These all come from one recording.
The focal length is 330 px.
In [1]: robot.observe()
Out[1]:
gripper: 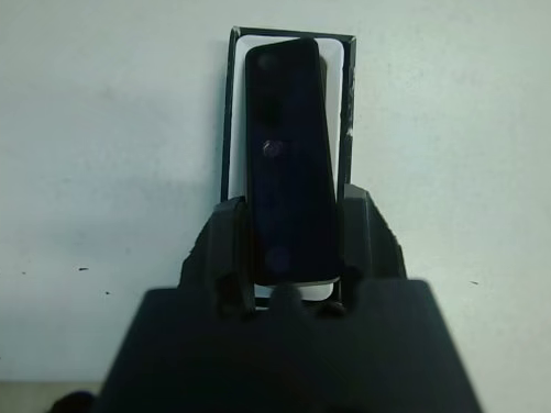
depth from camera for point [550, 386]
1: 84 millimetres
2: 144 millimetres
2
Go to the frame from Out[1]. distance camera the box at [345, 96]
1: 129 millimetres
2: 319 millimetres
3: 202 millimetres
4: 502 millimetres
1
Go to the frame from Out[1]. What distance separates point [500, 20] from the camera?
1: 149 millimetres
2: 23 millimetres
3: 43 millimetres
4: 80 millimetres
1
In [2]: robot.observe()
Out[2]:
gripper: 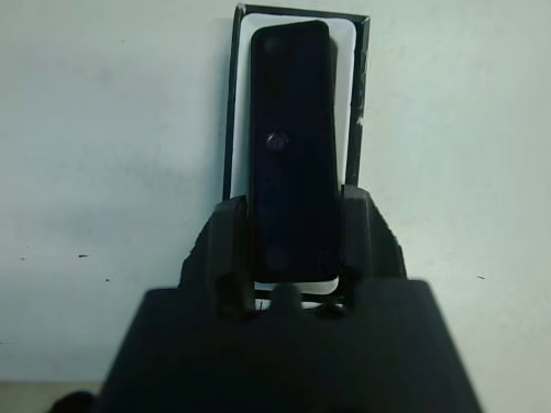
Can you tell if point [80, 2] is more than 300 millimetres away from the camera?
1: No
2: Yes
1
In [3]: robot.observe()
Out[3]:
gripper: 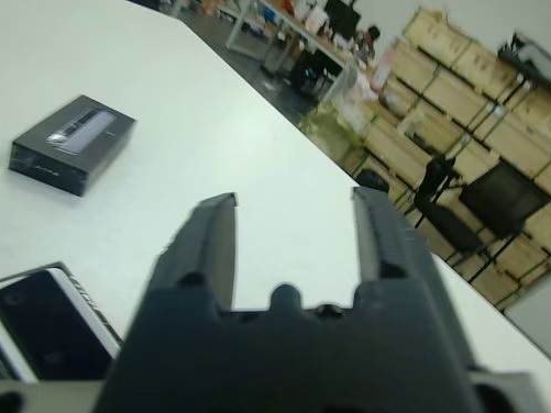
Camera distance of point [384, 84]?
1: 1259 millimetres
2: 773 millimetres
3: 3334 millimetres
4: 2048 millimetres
3
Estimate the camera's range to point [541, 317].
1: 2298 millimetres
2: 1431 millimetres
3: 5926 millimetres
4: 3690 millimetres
1
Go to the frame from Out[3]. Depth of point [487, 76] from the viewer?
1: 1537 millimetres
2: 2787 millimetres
2
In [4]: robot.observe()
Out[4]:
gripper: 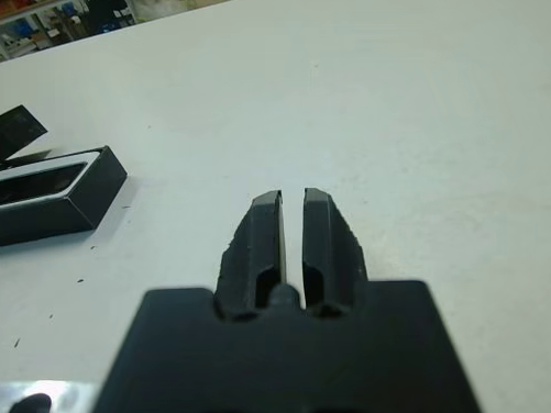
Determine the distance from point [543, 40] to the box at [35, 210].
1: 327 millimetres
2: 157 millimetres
1
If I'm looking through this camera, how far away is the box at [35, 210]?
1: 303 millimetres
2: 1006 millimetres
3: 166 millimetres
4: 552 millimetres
3
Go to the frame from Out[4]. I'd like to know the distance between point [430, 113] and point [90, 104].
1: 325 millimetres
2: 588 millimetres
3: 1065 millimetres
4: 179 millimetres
1
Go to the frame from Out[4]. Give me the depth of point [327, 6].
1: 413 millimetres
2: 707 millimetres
1
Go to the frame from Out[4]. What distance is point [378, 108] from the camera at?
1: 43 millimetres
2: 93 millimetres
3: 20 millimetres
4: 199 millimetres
4
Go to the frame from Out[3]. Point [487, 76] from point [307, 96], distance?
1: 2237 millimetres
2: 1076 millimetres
1
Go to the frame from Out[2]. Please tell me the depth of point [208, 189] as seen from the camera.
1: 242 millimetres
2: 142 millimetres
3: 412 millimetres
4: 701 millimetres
2
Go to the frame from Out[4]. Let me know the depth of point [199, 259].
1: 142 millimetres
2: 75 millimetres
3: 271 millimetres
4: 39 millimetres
1
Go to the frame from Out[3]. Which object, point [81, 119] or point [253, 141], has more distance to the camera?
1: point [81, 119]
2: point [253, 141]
2
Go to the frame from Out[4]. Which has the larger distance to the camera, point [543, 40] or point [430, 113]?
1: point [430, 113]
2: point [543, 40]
2
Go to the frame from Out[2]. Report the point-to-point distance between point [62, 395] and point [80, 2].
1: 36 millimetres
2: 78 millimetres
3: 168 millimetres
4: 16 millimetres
3
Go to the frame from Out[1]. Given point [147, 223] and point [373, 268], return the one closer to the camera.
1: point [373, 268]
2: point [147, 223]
1
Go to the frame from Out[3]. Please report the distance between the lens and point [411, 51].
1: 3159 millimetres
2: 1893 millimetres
1
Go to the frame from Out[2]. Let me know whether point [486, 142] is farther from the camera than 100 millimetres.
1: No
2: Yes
2
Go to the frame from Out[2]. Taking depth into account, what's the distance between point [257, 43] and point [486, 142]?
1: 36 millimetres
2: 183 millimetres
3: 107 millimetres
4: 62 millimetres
3
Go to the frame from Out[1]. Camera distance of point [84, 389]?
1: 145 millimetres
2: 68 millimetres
1
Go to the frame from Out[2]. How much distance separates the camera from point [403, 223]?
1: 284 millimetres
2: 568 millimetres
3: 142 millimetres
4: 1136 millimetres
3
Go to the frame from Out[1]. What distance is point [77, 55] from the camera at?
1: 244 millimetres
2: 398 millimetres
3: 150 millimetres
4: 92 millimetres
3
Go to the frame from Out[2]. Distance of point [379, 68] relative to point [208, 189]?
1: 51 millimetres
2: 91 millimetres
2
